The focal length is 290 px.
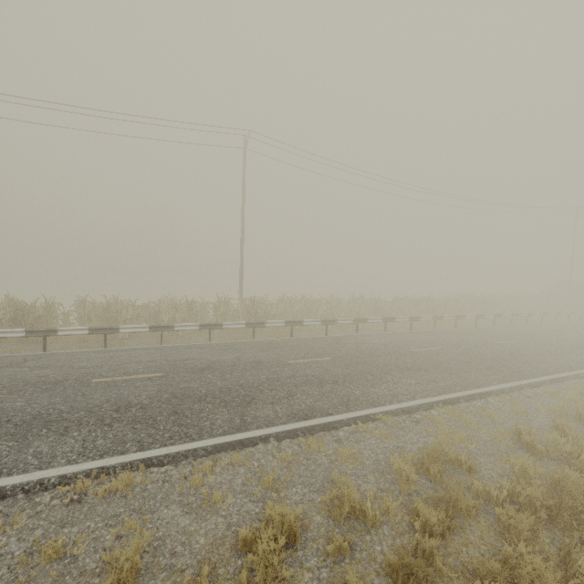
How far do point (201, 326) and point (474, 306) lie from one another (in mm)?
21970

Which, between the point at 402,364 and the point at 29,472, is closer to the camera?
the point at 29,472

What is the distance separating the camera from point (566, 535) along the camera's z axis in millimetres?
4367

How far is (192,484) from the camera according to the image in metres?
4.83

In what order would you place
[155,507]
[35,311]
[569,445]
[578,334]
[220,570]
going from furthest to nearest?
[578,334], [35,311], [569,445], [155,507], [220,570]

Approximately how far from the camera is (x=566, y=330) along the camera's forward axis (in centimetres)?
1958

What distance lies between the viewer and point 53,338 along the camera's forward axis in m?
12.8

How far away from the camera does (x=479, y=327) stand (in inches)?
787

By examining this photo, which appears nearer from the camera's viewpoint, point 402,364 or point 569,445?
point 569,445

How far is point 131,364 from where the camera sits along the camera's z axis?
9430 mm

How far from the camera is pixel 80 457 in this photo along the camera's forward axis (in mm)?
5141

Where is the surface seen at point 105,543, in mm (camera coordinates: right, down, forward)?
(-2436, 3282, 3812)

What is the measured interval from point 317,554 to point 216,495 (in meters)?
1.68

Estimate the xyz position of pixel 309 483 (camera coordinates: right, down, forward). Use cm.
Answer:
(31, 331, 505)

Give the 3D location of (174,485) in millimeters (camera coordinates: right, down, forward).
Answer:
(-1942, 3211, 4836)

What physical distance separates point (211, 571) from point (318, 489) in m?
1.99

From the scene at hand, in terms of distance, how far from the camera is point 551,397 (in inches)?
362

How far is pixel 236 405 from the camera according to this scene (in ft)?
23.6

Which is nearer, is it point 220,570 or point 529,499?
point 220,570

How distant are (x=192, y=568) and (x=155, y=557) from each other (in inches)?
20.4

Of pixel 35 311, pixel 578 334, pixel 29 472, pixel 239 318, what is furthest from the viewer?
pixel 578 334
